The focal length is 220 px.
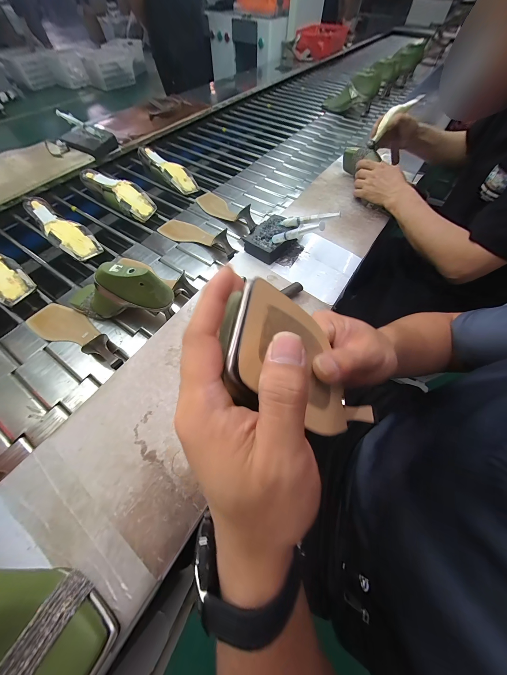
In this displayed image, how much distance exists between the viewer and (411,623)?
18.9 centimetres

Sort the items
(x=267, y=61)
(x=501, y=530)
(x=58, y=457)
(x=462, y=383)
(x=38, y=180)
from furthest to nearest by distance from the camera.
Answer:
(x=267, y=61)
(x=38, y=180)
(x=58, y=457)
(x=462, y=383)
(x=501, y=530)

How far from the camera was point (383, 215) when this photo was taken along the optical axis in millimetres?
606

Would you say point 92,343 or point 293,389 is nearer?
point 293,389

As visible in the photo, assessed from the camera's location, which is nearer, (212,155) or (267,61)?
(212,155)

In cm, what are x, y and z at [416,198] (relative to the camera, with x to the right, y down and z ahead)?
(38.4, -32.9, 51.6)

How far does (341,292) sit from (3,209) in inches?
40.28

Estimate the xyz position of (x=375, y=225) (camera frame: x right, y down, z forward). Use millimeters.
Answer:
(327, -300, 585)

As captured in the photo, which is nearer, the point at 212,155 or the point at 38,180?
the point at 38,180

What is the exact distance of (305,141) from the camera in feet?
3.21

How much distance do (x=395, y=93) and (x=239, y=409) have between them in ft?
6.86

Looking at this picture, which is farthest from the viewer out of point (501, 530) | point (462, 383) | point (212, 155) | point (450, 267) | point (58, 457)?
point (212, 155)

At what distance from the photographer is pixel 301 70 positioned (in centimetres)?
154.6

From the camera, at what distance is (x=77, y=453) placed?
1.015ft

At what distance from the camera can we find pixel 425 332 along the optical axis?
1.003 feet

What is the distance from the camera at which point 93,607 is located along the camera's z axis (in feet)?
0.74

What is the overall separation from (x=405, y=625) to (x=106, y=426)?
0.40 m

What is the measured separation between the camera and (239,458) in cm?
9.7

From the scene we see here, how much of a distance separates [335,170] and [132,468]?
96.0cm

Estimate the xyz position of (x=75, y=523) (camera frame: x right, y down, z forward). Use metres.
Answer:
(-0.224, 0.235, 0.275)

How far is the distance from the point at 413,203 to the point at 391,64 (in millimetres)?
1361

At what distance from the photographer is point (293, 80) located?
1.47 meters

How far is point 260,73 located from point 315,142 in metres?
1.31
